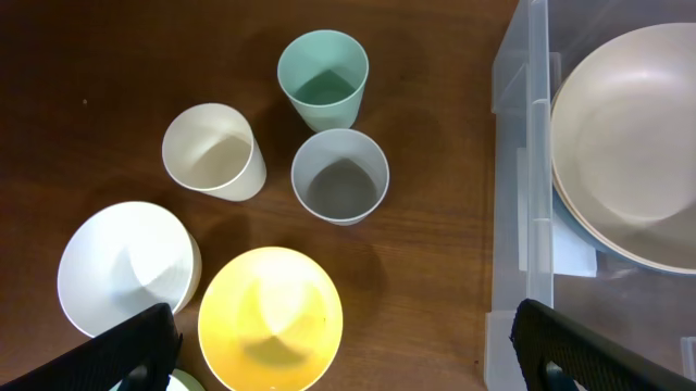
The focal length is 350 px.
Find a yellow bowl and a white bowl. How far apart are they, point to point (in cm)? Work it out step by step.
Yellow bowl: pixel (270, 304), depth ≈ 33.4 cm
White bowl: pixel (125, 266), depth ≈ 35.0 cm
Difference across the image ≈ 15.2 cm
Depth difference = 35.0 − 33.4 = 1.6 cm
Total distance = √(difference across the image² + depth difference²) = √(15.2² + 1.6²) = 15.3 cm
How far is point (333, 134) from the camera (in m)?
0.293
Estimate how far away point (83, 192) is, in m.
0.376
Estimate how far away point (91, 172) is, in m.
0.381
